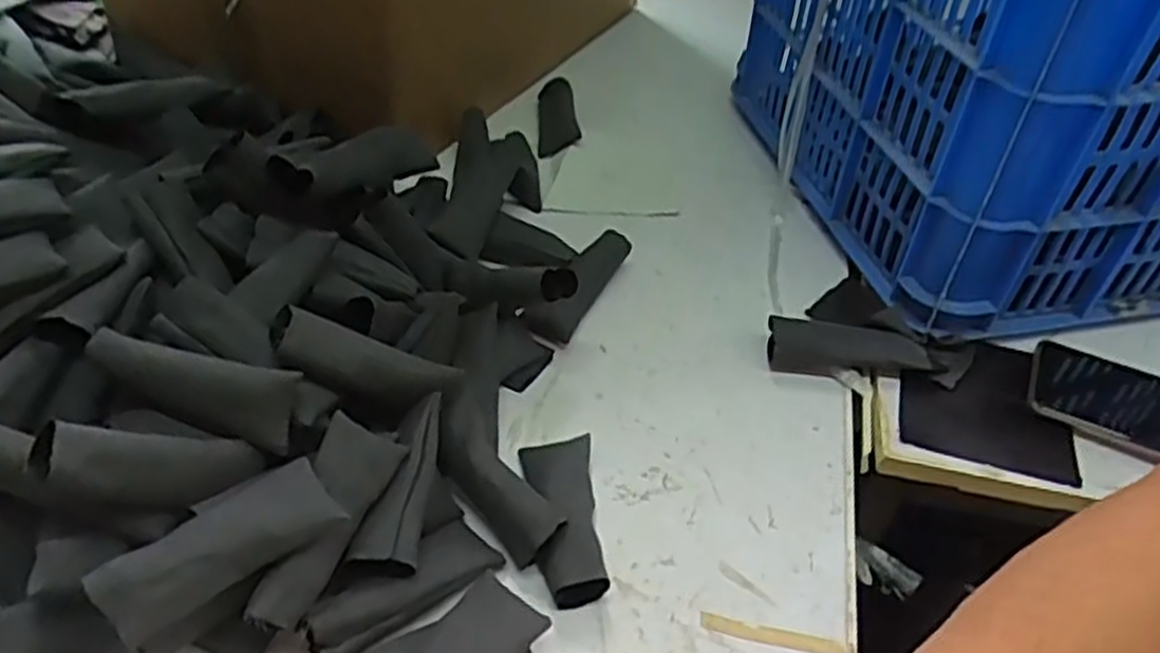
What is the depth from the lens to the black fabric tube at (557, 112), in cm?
77.9
